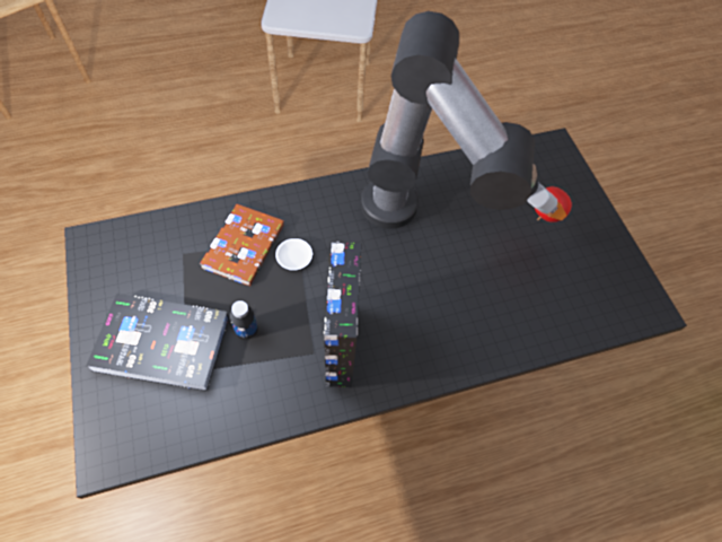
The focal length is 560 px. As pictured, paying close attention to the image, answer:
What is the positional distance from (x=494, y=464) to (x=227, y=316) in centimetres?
111.5

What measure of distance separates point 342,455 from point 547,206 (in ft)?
3.683

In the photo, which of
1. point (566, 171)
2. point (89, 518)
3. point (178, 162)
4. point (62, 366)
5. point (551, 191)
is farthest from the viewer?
point (178, 162)

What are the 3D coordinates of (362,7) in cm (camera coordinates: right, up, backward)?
(0.7, 107.0, -226.3)

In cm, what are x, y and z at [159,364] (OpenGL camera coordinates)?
(-41.1, -19.0, -113.8)

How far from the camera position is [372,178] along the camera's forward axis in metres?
1.227

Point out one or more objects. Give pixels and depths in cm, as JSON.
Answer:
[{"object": "bottle", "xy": [244, 321], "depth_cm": 113.7}, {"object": "bowl", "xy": [293, 254], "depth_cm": 131.2}, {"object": "book", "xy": [159, 341], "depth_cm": 116.2}]

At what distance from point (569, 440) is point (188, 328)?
1377mm

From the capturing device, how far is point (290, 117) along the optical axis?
2569 mm

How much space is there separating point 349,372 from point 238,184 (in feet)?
4.899

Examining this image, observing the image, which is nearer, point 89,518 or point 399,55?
point 399,55

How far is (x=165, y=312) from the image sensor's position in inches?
47.03

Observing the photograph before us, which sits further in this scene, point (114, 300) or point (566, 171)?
point (566, 171)

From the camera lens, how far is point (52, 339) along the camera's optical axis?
6.554 ft

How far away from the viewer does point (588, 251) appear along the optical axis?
1.360 metres

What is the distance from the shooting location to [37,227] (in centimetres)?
222.2

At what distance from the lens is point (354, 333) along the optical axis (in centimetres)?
93.1

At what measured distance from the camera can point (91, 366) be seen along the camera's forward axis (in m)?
1.129
